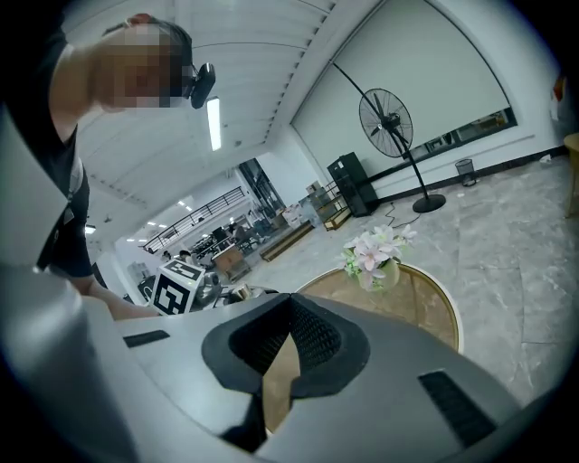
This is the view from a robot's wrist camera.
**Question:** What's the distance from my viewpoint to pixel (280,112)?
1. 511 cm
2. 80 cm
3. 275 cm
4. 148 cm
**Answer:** 3

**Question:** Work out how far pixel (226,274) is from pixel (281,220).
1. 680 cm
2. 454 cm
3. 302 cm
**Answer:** 3

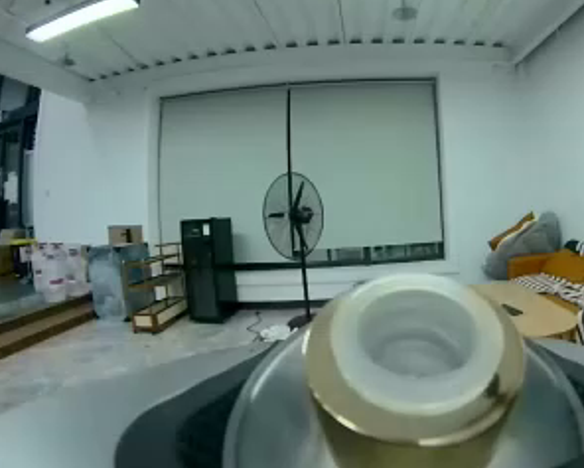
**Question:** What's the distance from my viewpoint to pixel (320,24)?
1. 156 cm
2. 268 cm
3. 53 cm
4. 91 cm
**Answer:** 2

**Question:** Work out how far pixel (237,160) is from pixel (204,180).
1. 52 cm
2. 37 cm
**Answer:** 1

